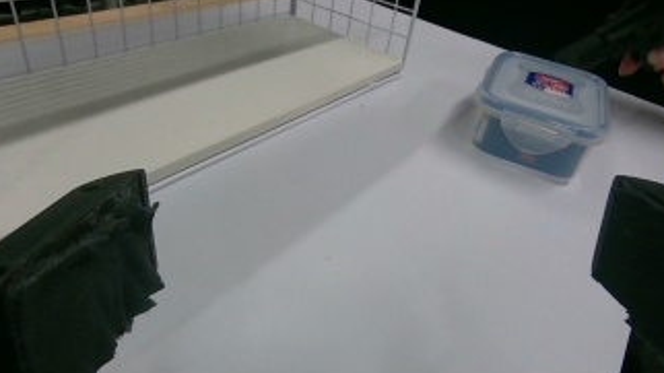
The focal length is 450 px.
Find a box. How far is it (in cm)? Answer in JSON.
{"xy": [543, 99], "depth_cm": 32.5}
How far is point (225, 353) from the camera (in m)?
0.189
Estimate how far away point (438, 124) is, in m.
0.380
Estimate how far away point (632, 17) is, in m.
0.399
